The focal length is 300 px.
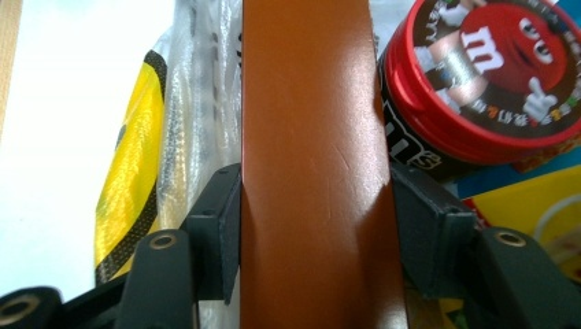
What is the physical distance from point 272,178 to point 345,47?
0.159 feet

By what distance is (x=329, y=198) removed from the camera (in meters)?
0.084

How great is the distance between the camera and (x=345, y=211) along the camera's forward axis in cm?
8.4

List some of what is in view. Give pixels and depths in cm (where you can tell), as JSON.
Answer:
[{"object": "yellow packet", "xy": [130, 172]}, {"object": "box", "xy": [311, 137], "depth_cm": 8.8}, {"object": "tin", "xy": [480, 76], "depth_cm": 8.7}]

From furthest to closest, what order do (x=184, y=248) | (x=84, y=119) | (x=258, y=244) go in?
(x=84, y=119), (x=258, y=244), (x=184, y=248)

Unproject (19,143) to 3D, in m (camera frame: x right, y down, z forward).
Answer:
(-0.129, -0.010, 0.141)

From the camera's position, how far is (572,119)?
87mm

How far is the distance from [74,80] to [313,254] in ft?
0.504

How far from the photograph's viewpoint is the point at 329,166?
0.086 m

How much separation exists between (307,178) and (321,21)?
0.052 meters

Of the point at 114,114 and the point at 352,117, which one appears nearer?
the point at 352,117

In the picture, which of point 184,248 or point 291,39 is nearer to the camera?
point 184,248

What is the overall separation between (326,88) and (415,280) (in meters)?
0.059

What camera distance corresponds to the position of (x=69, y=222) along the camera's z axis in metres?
0.134

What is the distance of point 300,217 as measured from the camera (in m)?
0.083

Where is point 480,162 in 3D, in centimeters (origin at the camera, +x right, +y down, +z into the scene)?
(6.1, -0.1, 9.6)

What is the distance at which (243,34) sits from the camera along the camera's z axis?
3.76 inches

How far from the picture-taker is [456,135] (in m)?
0.088
